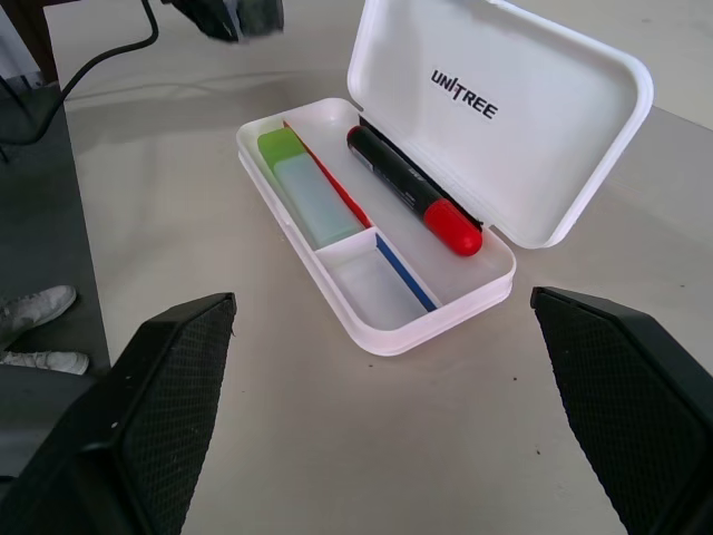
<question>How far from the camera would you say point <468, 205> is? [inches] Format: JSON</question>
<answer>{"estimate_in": 10.2}</answer>
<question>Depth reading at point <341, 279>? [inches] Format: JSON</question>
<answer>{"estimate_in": 10.0}</answer>
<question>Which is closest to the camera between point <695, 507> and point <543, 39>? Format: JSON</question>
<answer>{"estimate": "point <695, 507>"}</answer>
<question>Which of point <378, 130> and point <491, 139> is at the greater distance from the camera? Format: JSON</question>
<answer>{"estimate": "point <378, 130>"}</answer>
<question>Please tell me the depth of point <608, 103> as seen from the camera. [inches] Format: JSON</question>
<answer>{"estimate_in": 7.1}</answer>
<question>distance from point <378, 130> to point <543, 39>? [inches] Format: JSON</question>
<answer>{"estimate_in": 5.3}</answer>
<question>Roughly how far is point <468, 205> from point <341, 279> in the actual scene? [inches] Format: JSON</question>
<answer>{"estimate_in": 3.4}</answer>
